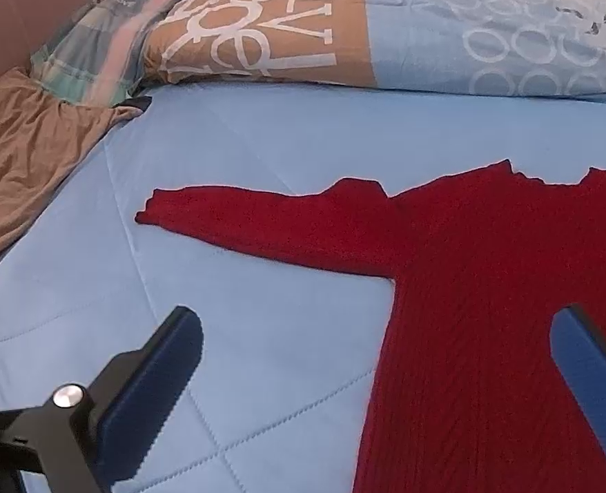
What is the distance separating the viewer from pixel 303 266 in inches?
19.89

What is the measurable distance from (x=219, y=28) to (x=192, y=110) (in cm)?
20.2

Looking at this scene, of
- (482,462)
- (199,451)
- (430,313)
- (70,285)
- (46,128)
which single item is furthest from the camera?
(46,128)

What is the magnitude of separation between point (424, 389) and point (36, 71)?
1.125 m

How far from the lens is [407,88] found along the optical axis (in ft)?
2.631

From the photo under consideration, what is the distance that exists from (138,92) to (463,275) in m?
0.941

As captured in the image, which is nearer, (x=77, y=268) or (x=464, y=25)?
(x=77, y=268)

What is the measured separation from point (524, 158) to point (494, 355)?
37.0 cm

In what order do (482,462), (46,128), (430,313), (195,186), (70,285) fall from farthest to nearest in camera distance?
(46,128)
(195,186)
(70,285)
(430,313)
(482,462)

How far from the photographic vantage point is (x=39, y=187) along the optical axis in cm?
69.9

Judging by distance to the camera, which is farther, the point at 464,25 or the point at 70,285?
the point at 464,25

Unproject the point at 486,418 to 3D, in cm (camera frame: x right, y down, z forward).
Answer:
(14.9, 15.3, 31.9)

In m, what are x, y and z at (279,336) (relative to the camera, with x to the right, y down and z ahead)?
(-0.025, 0.093, 0.433)

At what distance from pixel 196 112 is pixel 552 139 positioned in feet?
2.332

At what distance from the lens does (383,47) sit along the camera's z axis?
30.22 inches

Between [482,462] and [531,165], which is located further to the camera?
[531,165]

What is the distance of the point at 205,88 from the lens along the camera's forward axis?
0.956 meters

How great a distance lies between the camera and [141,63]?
0.980 metres

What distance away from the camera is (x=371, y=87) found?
0.827m

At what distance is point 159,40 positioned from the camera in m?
0.940

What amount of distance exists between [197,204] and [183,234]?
59mm

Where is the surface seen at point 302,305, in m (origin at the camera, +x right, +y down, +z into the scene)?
(-0.001, 0.064, 0.461)

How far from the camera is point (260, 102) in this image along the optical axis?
853 mm
